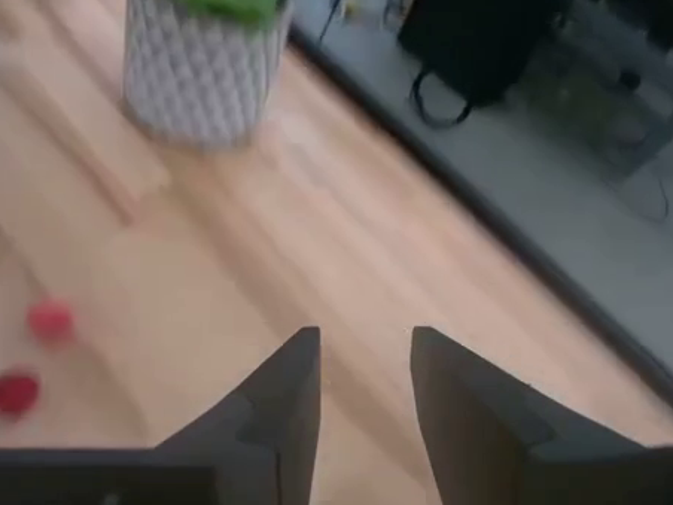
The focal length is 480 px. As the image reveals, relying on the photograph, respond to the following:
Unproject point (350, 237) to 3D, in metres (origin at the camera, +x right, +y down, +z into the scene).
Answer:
(0.013, -0.014, 0.452)

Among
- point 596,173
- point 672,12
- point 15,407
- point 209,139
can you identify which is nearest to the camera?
point 15,407

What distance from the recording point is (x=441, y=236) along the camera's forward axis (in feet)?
1.645

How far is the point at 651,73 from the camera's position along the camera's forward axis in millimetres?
2208

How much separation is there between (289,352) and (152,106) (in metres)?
0.376

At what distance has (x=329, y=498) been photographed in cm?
31.0

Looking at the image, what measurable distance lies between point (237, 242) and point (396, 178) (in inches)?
8.18

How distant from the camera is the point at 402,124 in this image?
57.3cm

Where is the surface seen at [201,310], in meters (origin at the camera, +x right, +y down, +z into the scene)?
(-0.099, 0.043, 0.352)

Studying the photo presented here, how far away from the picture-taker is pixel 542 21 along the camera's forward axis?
7.062 feet

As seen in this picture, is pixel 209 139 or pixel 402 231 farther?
pixel 402 231

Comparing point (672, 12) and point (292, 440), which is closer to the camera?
point (292, 440)

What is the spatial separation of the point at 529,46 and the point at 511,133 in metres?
0.443

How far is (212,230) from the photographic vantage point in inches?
15.65

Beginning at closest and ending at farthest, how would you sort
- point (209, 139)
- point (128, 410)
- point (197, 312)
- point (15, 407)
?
1. point (15, 407)
2. point (128, 410)
3. point (197, 312)
4. point (209, 139)

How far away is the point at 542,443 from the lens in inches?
2.33

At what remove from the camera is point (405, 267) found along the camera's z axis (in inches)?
17.96

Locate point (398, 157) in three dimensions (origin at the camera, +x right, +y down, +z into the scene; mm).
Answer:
(70, -108, 553)

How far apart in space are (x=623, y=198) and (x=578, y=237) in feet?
1.952

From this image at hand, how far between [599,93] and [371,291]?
10.465 feet

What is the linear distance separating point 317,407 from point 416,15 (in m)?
2.581

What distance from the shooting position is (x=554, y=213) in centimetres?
229.0

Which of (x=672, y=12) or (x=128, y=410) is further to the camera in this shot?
(x=672, y=12)
